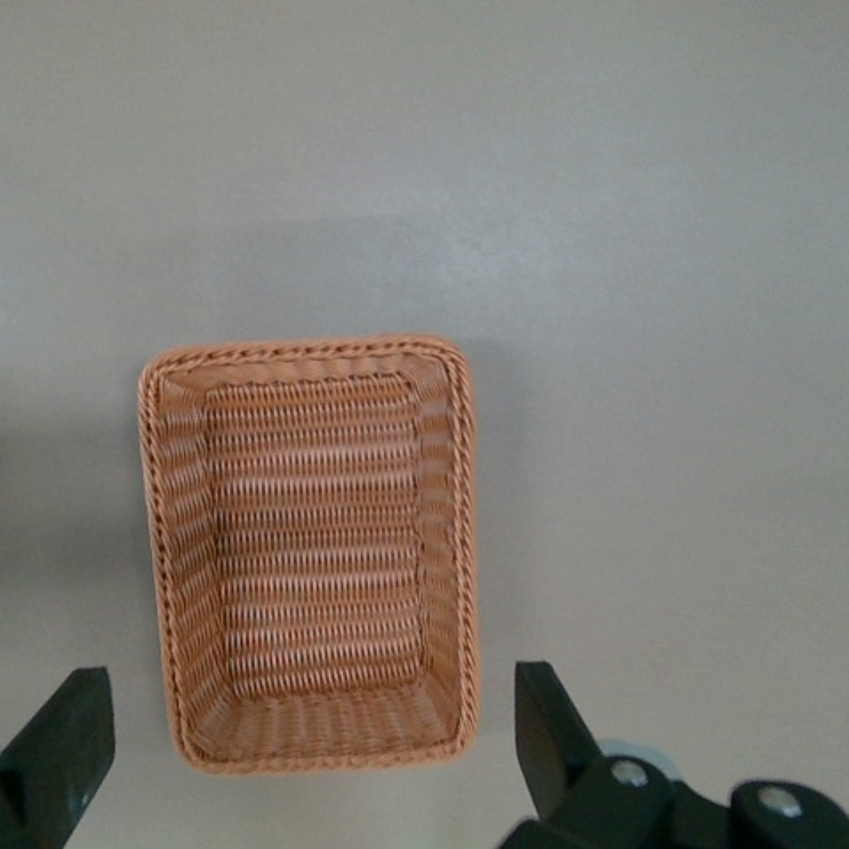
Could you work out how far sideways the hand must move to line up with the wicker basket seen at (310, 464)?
Left by 2.6 centimetres.
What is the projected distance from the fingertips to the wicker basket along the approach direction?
39.6 centimetres.
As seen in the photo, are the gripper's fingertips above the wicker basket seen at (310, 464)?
No.
